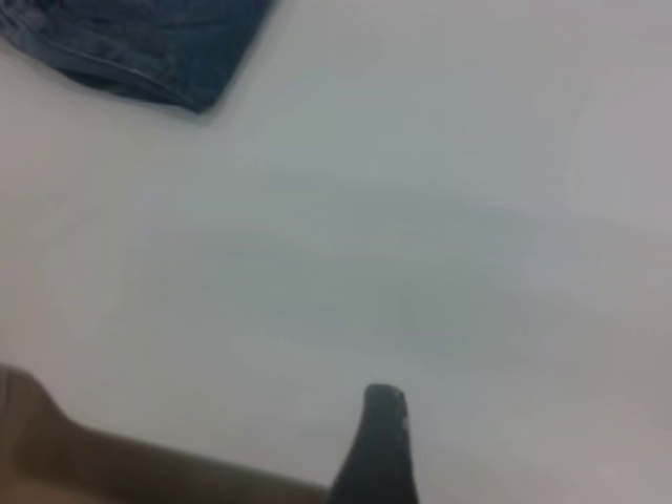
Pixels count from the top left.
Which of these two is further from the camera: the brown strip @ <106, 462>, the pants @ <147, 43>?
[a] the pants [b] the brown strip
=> a
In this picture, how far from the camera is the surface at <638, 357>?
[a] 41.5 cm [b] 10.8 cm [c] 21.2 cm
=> a
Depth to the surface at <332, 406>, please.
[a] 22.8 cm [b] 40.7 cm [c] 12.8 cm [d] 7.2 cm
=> b
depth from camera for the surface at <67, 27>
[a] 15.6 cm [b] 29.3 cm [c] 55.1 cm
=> c
